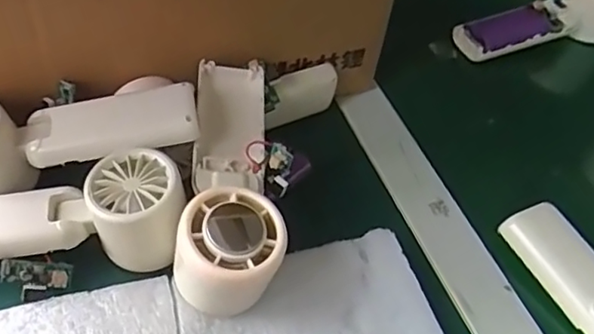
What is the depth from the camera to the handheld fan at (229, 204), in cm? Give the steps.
Opposite edges: (255, 61), (221, 318)
Real size across the view ≈ 15.5 cm
Size in the image = √((255 − 221)² + (318 − 61)²) = 259 px
Focal length ≈ 600 px
Depth = focal length × real size ÷ size in the image = 600 × 15.5 ÷ 259 = 35.9 cm
